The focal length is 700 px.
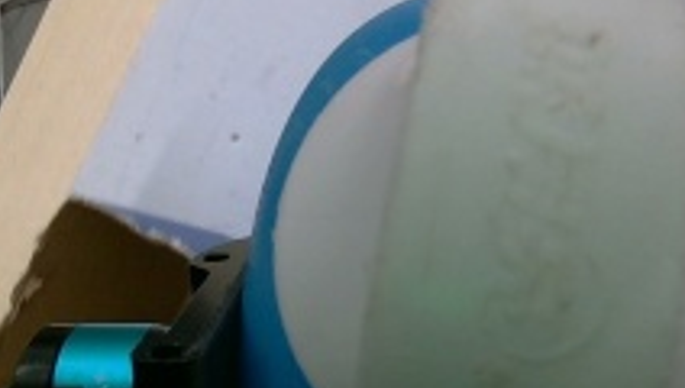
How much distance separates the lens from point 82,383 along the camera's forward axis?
86 mm

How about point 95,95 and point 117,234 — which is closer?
point 117,234

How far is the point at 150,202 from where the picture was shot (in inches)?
19.10

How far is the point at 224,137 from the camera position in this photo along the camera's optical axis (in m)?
0.478

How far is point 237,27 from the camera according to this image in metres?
0.487

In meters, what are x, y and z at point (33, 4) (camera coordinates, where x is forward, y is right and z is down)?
(1.337, -0.545, -0.331)

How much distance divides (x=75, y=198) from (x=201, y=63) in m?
0.200

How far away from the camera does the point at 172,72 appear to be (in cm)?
49.4

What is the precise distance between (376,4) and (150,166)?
18.4 centimetres

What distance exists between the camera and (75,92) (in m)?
0.520

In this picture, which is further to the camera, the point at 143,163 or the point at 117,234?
the point at 143,163

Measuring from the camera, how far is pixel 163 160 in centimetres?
48.7

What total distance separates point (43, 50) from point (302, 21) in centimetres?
19.5

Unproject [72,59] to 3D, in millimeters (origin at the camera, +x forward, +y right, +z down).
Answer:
(524, -189, -93)

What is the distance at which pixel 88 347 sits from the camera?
90 mm

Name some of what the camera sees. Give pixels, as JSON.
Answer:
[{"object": "white cap", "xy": [560, 208]}]

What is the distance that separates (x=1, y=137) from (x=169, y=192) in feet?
0.479
